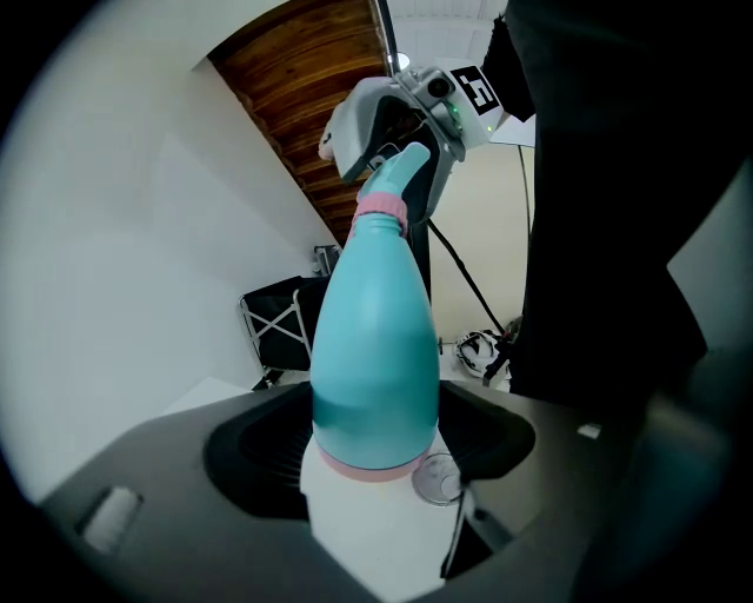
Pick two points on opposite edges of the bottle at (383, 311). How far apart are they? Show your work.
Physical span ≈ 4.7 cm
Edges: (321, 311), (430, 311)
Span in pixels = 430 - 321 = 109 px
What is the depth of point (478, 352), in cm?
109.2
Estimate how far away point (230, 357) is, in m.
0.962
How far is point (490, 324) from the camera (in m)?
1.431
